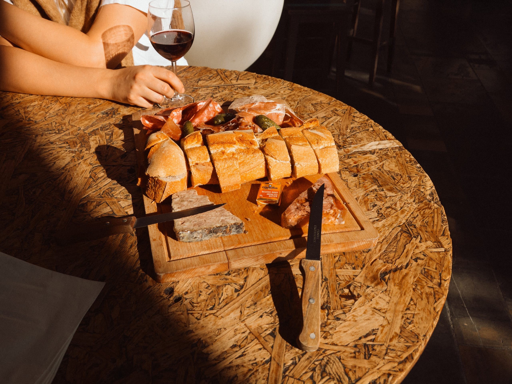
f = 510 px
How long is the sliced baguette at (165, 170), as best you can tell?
~8.4 cm.

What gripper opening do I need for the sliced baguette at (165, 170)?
~5.3 cm.

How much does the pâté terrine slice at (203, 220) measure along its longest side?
~9.2 cm.

